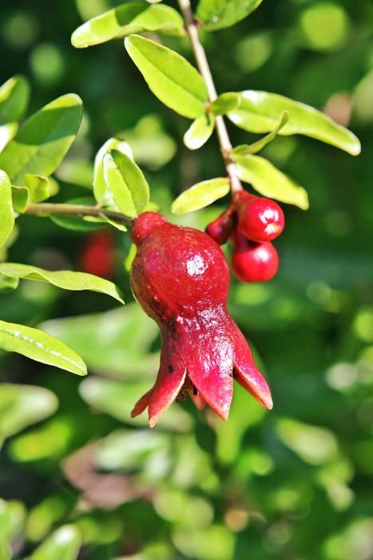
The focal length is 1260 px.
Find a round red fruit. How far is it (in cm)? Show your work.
Pixel: (253, 259)
Edges: (233, 242), (274, 275)
Span in pixels = sqrt((274 - 233)^2 + (275 - 242)^2) = 53 px
Actual span: about 1.3 cm
Depth = focal length * actual span / span in pixels = 1260 * 1.3 / 53 = 30.9 cm
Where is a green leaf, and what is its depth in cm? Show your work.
Pixel: (299, 120)
Edges: (240, 106), (359, 142)
Span in pixels = sqrt((359 - 240)^2 + (142 - 106)^2) = 124 px
Actual span: about 3.2 cm
Depth = focal length * actual span / span in pixels = 1260 * 3.2 / 124 = 32.5 cm
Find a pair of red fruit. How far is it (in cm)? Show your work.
Pixel: (250, 235)
Edges: (243, 190), (257, 281)
Span in pixels = sqrt((257 - 243)^2 + (281 - 190)^2) = 92 px
Actual span: about 2.2 cm
Depth = focal length * actual span / span in pixels = 1260 * 2.2 / 92 = 30.1 cm
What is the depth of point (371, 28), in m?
0.414
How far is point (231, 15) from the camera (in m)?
0.325
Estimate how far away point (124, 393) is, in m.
0.407
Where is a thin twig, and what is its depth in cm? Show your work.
Pixel: (77, 212)
Edges: (27, 207), (132, 219)
Span in pixels = sqrt((132 - 27)^2 + (219 - 207)^2) = 106 px
Actual span: about 2.6 cm
Depth = focal length * actual span / span in pixels = 1260 * 2.6 / 106 = 30.9 cm
